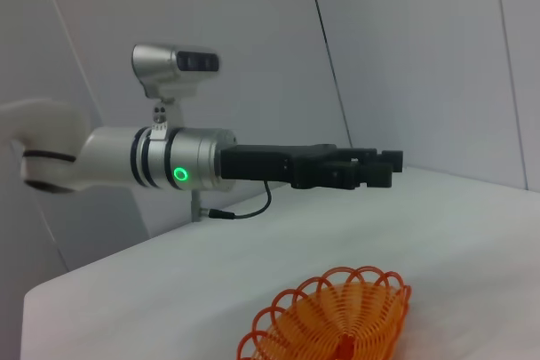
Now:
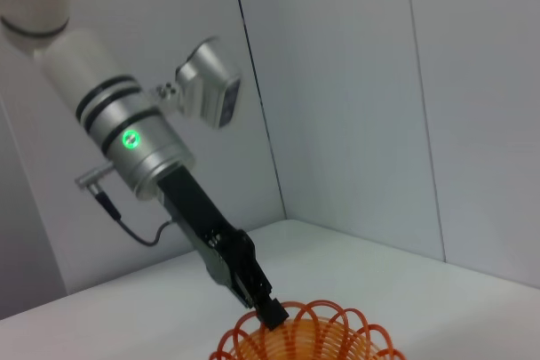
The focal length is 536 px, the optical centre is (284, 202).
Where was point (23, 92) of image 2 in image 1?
[94, 45]
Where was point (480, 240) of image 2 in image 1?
out of view
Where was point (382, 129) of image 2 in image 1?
[457, 54]
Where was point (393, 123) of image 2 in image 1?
[468, 46]
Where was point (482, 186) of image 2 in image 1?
out of view
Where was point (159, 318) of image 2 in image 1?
[239, 256]
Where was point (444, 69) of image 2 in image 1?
out of view
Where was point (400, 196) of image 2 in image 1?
[477, 125]
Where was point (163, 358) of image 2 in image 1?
[247, 291]
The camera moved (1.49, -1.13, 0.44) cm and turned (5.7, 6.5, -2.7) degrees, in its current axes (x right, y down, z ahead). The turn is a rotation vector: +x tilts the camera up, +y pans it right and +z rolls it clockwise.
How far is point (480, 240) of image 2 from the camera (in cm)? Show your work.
Match in image 1: out of view, so can't triangulate
Depth by eye ≈ 61.7 cm
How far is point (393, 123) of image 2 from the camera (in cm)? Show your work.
Match in image 1: (468, 46)
Lens distortion: small
Corrected for the turn = (468, 46) rotated by (-5.7, -6.5, 2.7) degrees = (404, 113)
Disparity in x = 404 - 393 = 11 px
Pixels from centre = 404 - 284 = 120 px
Depth = (focal length · move right - pixels from centre · move ahead) / disparity = (536 · 1.49 - 120 · 0.44) / 11 = (798.64 - 52.8) / 11 = 745.84 / 11 = 67.8 cm
